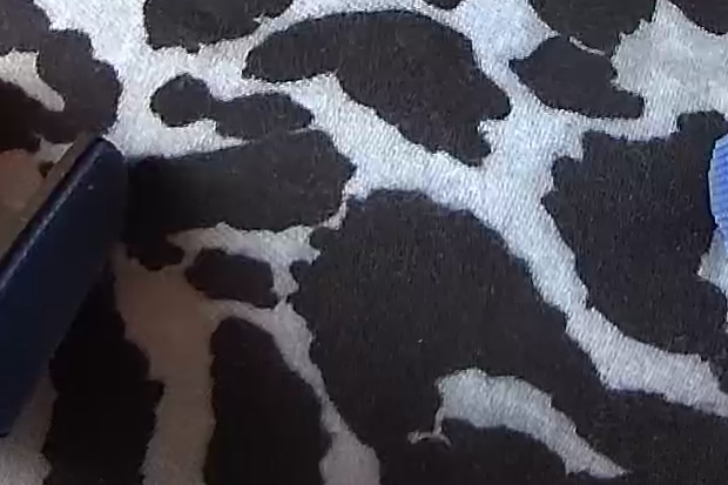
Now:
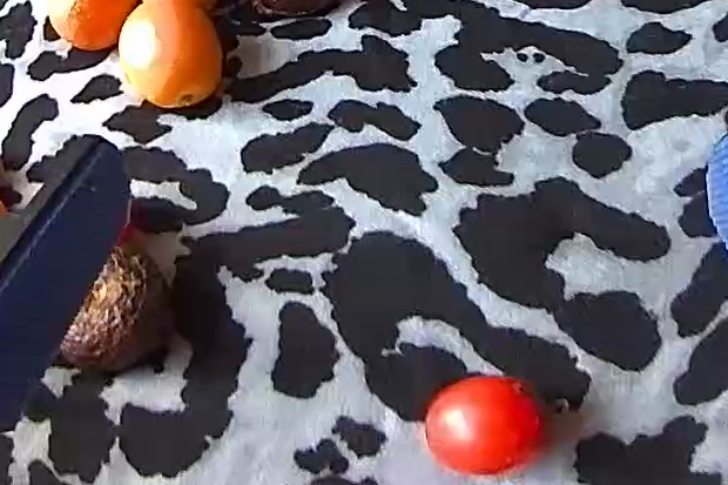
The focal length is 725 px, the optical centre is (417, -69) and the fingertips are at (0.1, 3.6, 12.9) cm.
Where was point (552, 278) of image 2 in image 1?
[707, 298]
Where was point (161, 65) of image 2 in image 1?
out of view
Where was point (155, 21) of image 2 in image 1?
out of view
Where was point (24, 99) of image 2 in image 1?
out of view
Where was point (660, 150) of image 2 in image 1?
out of view
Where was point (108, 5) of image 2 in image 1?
out of view
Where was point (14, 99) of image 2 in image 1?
out of view
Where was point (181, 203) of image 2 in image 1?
[38, 96]
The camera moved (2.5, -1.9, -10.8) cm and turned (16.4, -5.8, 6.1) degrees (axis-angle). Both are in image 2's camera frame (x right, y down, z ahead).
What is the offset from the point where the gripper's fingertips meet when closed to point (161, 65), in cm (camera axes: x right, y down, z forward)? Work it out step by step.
Match in image 1: out of view, so can't triangulate
Depth ≈ 23.6 cm
Right of the camera ≈ -8.8 cm
Down from the camera ≈ 4.6 cm
Offset = (right, down, depth) - fingertips = (-8.8, 4.6, 23.6) - (0.1, 3.6, 12.9) = (-8.9, 1.0, 10.7) cm
Between the fingers? no
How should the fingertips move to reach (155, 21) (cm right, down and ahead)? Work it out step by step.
Match in image 1: out of view, so can't triangulate
Depth ≈ 24.3 cm
Right of the camera ≈ -9.2 cm
Down from the camera ≈ 3.2 cm
Offset = (right, down, depth) - fingertips = (-9.2, 3.2, 24.3) - (0.1, 3.6, 12.9) = (-9.3, -0.4, 11.4) cm
Between the fingers? no
